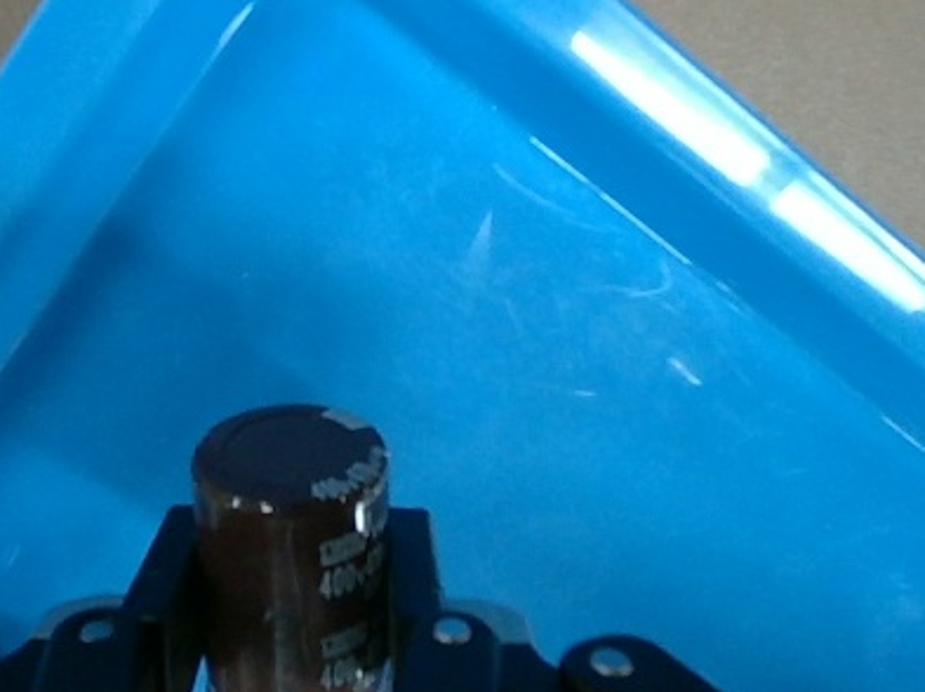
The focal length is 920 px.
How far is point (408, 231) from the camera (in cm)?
17.0
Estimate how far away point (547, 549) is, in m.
0.19
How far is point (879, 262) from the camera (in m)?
0.14
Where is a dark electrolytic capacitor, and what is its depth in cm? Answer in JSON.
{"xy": [290, 478], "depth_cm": 12.9}
